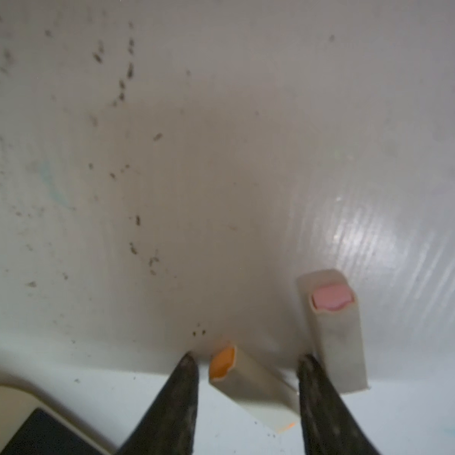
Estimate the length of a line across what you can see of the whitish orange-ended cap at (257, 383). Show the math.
Physical size ≈ 1.6 cm
Edge pixels: (242, 407), (267, 370)
Apparent size = sqrt((267 - 242)^2 + (407 - 370)^2) = 45 px
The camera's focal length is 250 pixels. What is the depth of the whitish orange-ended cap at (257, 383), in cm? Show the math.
Depth = focal length * physical size / apparent size = 250 * 1.6 / 45 = 8.9 cm
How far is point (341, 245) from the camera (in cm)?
7.5
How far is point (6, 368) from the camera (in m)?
0.099
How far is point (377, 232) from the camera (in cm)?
7.2
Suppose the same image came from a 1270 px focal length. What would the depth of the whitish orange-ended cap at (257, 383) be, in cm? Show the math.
Depth = focal length * physical size / apparent size = 1270 * 1.6 / 45 = 45.2 cm
